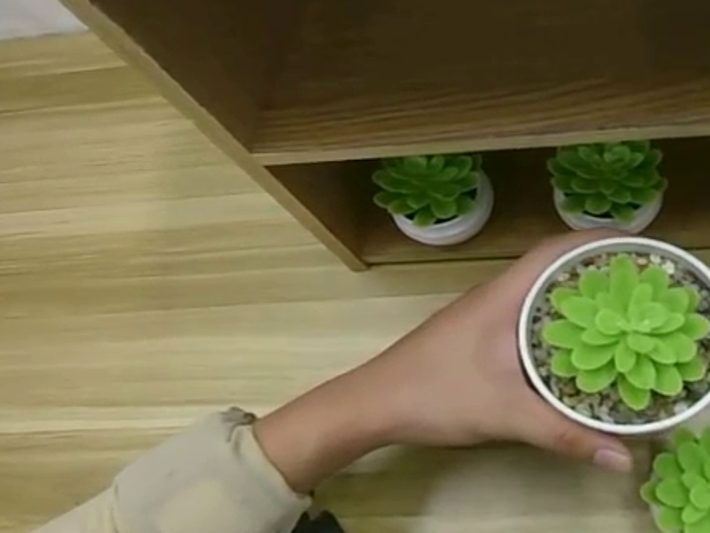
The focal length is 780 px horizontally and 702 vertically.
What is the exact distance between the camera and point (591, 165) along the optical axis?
0.40 m

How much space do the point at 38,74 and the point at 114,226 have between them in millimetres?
184

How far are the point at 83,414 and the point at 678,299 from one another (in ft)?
1.26

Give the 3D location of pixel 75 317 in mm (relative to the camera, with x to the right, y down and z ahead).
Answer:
(-181, 35, 569)

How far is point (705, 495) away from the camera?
0.34m

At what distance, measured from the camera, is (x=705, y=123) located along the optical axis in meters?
0.30

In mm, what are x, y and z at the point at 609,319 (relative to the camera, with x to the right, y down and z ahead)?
(99, 24, 299)

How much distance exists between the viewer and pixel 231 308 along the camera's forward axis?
538 millimetres

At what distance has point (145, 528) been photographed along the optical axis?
0.35 metres

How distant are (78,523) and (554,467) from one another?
229 mm

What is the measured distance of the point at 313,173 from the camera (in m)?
0.42

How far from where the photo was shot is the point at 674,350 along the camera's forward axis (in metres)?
0.29

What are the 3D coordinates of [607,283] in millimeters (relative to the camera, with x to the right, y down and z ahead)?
(102, 9, 308)

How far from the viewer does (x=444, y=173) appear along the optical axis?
1.407ft

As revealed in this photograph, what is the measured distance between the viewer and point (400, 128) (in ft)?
1.13

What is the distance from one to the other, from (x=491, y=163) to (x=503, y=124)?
141 mm
